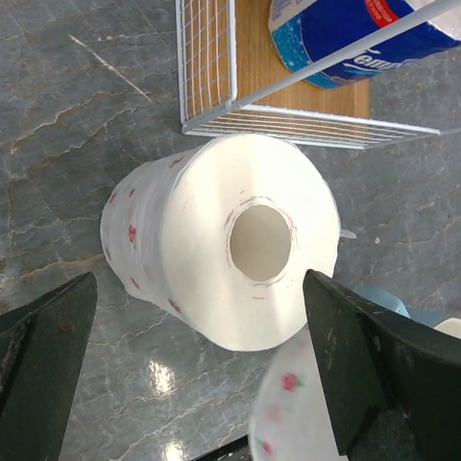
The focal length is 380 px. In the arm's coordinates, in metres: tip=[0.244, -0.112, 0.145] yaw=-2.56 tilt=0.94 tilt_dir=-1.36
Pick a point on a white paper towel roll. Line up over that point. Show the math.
White paper towel roll: at (215, 230)
Going straight down, the gripper lands at: (179, 272)
Offset right in the image ≈ 0.018 m
Offset up in the image ≈ 0.019 m
Image right, in the arm's axes = (cos(yaw), sin(yaw)) = (cos(-2.56), sin(-2.56)) = (-0.836, -0.549)
Image up, in the arm's axes = (-sin(yaw), cos(yaw)) = (0.549, -0.836)
Move = offset right × image right + offset up × image up = 0.018 × (-0.836, -0.549) + 0.019 × (0.549, -0.836) = (-0.005, -0.026) m
Target = tip + move = (0.244, -0.112) + (-0.005, -0.026) = (0.239, -0.138) m
Distance to move = √((-0.005)² + (-0.026)²) = 0.026 m
Lined up to begin with (within 0.02 m)? 0.026 ≥ 0.02, so no
